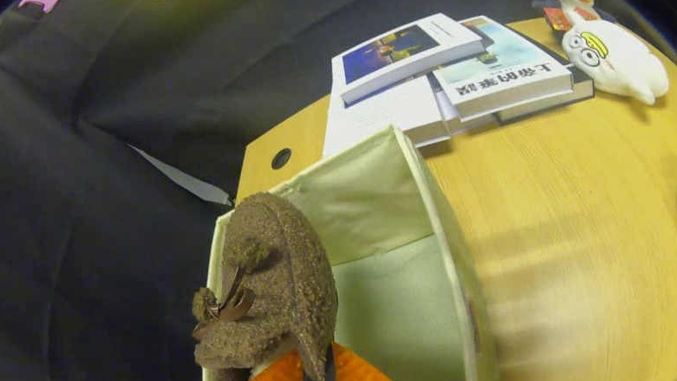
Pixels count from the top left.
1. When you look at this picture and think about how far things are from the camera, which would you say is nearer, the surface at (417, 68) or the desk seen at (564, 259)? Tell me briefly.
The desk seen at (564, 259) is in front.
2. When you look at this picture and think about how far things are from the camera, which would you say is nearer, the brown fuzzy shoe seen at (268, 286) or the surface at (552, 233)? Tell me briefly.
The brown fuzzy shoe seen at (268, 286) is in front.
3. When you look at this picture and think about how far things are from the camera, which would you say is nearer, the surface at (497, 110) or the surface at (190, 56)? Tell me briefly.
The surface at (497, 110) is in front.
